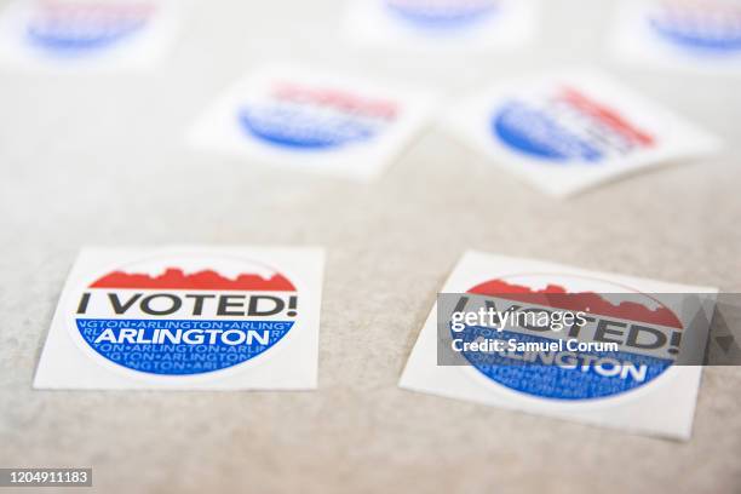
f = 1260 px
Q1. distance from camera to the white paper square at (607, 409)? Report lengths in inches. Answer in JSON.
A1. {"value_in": 9.5}

